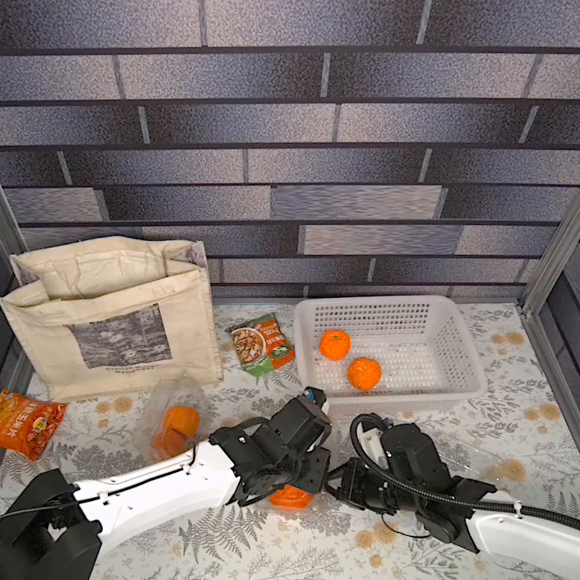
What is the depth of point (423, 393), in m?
1.066
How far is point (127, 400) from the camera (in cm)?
106.6
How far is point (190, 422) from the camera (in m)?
0.946
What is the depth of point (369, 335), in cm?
113.5
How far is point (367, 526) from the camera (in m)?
0.894
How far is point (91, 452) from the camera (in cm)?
98.4
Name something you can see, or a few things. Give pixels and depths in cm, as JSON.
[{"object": "cream Monet canvas tote bag", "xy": [113, 314], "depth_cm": 88.4}, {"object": "green red snack packet", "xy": [261, 347], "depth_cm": 113.6}]
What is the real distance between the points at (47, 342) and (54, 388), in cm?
16.9
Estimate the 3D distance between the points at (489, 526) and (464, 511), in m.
0.035
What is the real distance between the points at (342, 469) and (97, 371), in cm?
52.8
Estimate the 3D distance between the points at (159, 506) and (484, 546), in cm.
38.6
